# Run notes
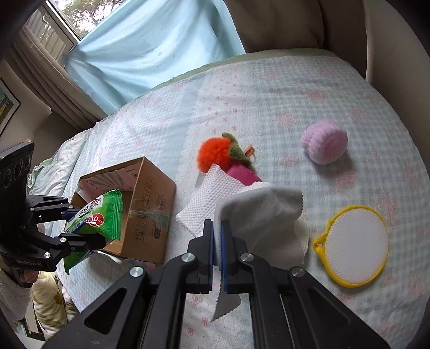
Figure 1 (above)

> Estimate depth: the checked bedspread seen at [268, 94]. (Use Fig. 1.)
34.9cm.
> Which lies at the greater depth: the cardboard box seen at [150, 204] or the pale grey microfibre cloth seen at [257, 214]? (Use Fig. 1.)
The cardboard box.
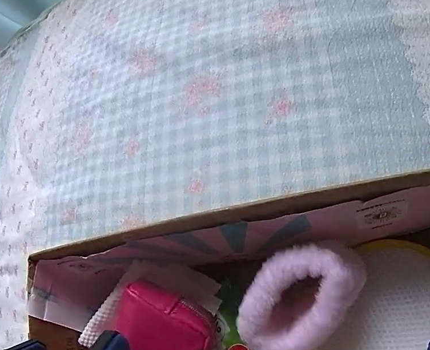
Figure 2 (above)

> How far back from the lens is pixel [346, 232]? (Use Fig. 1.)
15.9cm.
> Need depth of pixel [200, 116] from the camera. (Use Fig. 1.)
40.8cm.
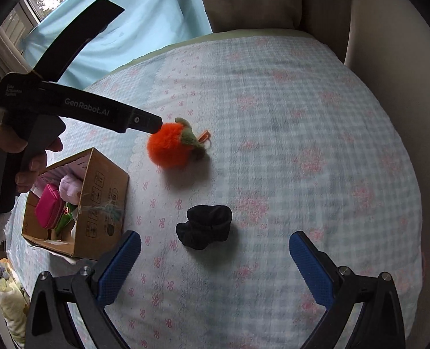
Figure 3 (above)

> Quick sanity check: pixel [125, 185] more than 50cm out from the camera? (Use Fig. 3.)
No.
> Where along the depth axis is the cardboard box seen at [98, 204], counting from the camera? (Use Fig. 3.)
22.0cm.
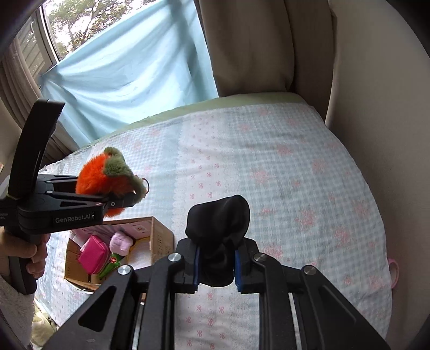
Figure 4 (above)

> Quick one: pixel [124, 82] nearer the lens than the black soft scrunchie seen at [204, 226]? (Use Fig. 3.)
No.
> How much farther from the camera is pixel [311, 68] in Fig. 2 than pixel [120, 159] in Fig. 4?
13.8cm.
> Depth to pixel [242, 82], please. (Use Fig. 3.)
33.8cm.
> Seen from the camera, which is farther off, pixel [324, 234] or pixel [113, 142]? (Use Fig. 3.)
Pixel [113, 142].
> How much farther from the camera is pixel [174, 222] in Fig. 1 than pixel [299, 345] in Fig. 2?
12.8cm.
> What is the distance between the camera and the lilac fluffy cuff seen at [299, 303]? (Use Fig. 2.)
18.1cm.
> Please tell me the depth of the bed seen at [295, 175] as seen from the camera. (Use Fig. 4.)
39.2cm.
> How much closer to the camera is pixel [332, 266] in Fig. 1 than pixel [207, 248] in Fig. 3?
7.3cm.
